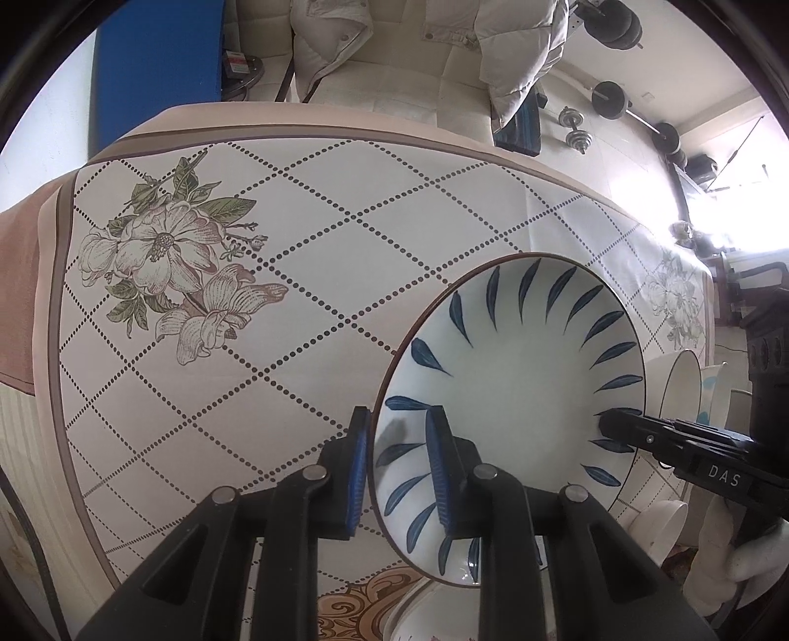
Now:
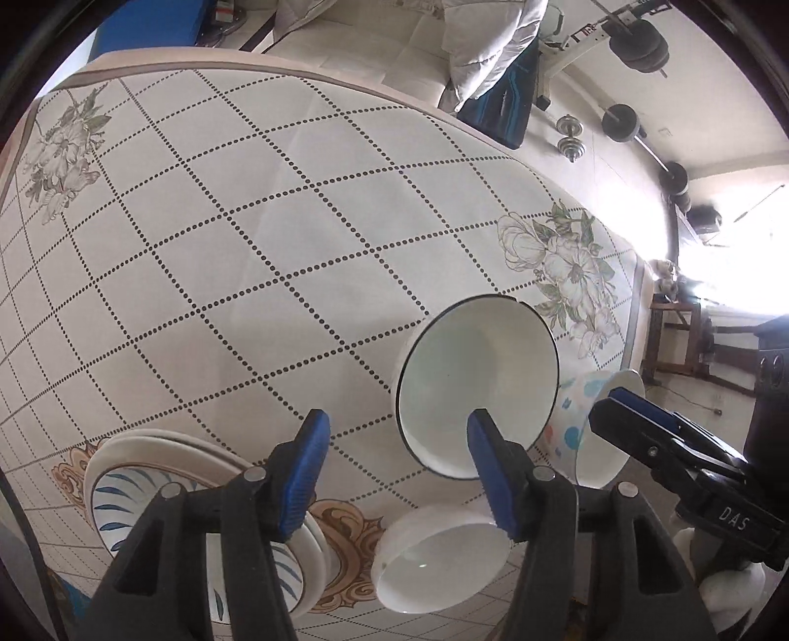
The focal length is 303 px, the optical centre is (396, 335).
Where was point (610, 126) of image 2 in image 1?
[601, 106]
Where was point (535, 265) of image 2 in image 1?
[663, 306]
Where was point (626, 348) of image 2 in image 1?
[706, 341]
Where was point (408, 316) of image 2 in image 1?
hidden
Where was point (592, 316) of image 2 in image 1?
[689, 327]
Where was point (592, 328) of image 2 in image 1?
[690, 336]
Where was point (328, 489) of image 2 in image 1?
hidden
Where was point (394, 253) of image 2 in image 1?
hidden
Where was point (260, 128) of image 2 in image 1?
[497, 231]
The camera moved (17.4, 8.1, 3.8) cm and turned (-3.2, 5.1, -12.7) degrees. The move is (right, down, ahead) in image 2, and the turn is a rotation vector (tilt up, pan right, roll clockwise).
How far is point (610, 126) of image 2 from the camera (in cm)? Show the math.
Same point in image 1: (601, 106)
Lens distortion: too large to triangulate
Depth ~ 118.1 cm
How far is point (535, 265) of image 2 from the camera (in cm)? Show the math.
Same point in image 1: (663, 306)
Lens distortion: too large to triangulate
Depth ~ 24.2 cm
